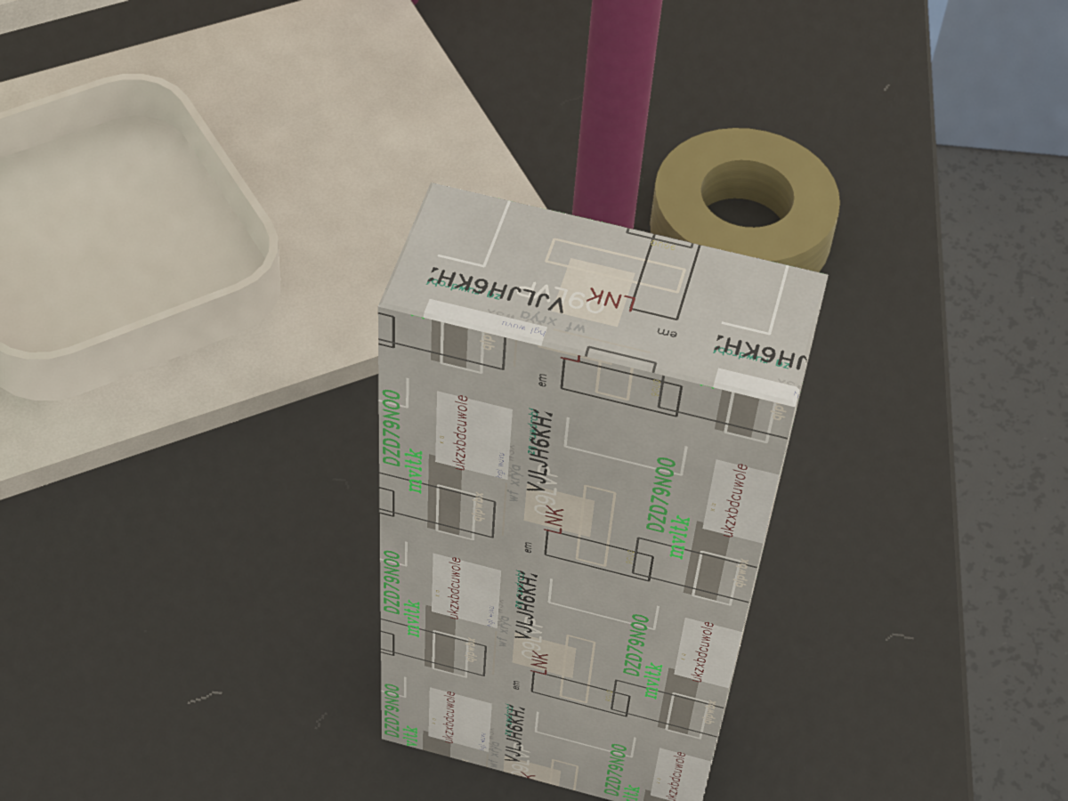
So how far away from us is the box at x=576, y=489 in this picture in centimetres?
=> 49.6 cm
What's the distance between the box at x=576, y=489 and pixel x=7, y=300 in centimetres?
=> 27.2 cm
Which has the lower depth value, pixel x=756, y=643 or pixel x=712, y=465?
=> Pixel x=712, y=465
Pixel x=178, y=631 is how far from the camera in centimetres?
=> 63.1 cm
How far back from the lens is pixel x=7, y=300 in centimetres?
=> 69.2 cm
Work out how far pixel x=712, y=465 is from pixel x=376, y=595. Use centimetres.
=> 19.3 cm
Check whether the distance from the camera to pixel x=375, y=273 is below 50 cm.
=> No
